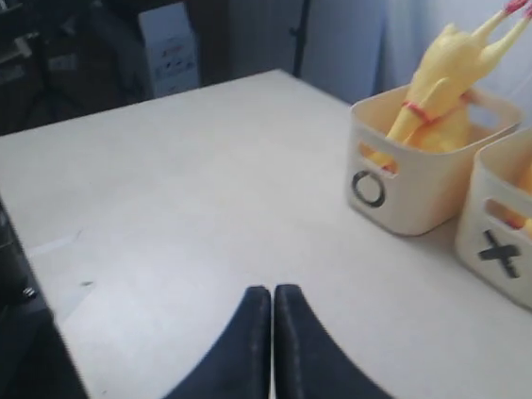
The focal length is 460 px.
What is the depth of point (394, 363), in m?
0.50
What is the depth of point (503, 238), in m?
0.56
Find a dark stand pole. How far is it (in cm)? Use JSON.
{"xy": [299, 34], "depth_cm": 128.8}
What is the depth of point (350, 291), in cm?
58.5
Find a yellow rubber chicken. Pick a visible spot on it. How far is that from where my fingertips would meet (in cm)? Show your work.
Where the fingertips would meet: at (269, 318), depth: about 12.0 cm
Yellow rubber chicken: at (431, 124), depth: about 69.6 cm
Ahead = object depth - fingertip depth = 69.6 - 12.0 = 57.6 cm
Right of the fingertips: about 23.9 cm
Down from the fingertips: about -13.8 cm
Straight-line distance = sqrt(ahead^2 + right^2 + down^2) = sqrt(57.6^2 + 23.9^2 + (-13.8)^2) = 63.9 cm
